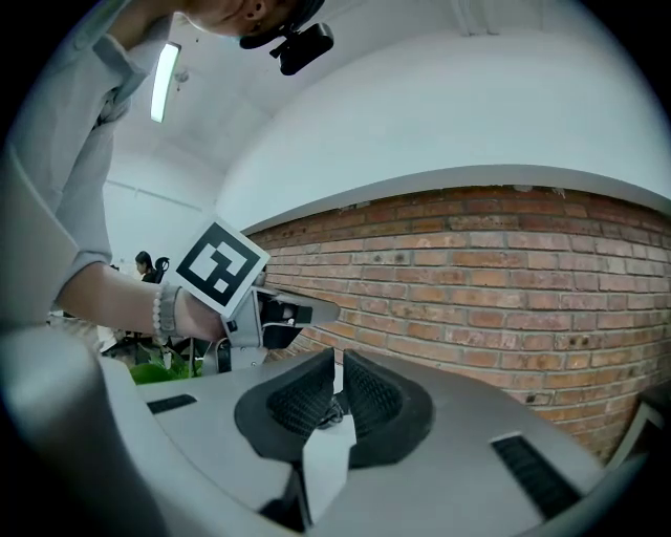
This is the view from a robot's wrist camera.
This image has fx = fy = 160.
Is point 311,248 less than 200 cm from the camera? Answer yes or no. yes
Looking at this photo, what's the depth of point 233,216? About 149.5 cm.
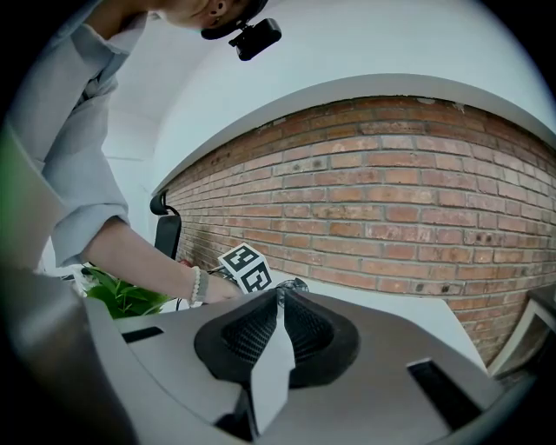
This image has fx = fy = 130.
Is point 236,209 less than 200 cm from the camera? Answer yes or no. yes
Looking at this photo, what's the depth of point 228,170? About 78.0 cm.
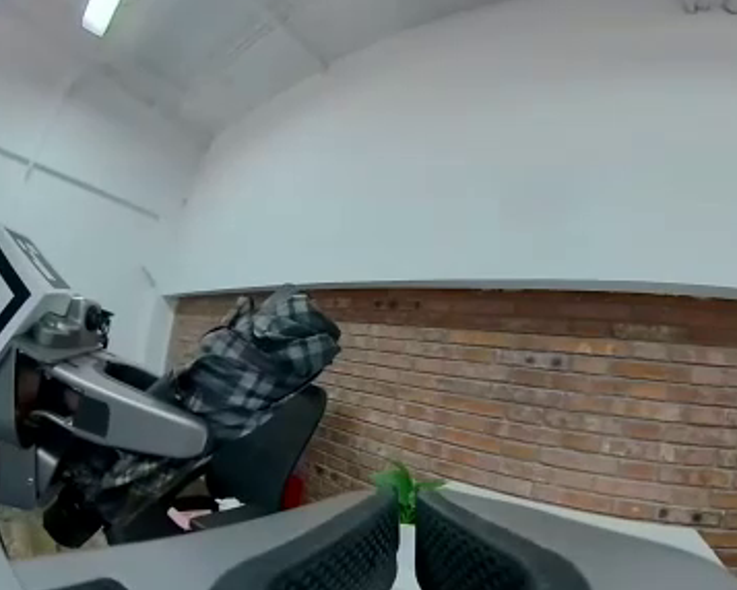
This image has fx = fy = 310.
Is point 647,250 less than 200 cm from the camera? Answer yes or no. yes
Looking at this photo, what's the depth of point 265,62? About 227.1 cm.
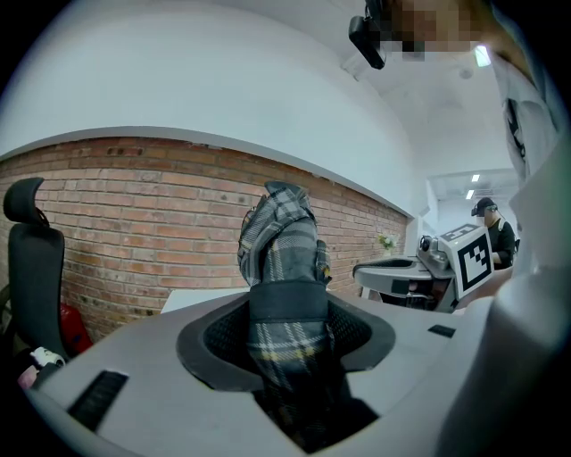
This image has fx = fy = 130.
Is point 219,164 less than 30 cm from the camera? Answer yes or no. no
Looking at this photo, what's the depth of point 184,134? About 43.0 cm.
